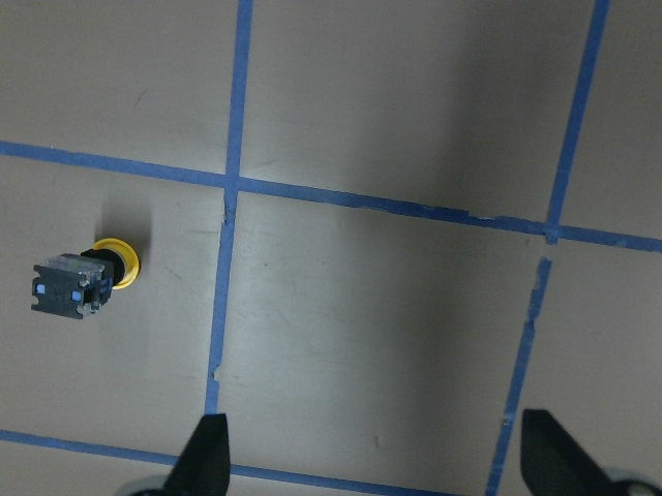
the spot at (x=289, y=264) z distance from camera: 36.0 cm
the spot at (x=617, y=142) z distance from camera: 33.7 cm
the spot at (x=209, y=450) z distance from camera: 12.6 cm
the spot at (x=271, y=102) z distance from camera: 33.5 cm
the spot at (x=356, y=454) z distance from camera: 39.6 cm
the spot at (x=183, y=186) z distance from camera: 34.9 cm
